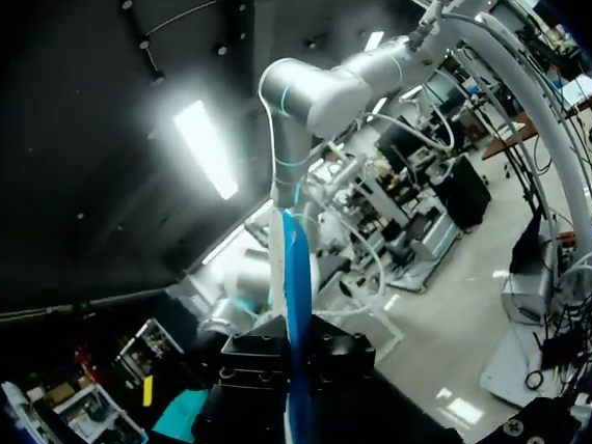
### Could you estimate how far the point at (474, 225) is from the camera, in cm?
155.6

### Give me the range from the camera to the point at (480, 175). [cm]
213.3

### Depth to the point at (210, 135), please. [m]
2.096

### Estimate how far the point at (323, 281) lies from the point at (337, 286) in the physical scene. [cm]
11.7

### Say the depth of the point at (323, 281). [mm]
1251

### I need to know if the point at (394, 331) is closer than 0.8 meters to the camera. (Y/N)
N.

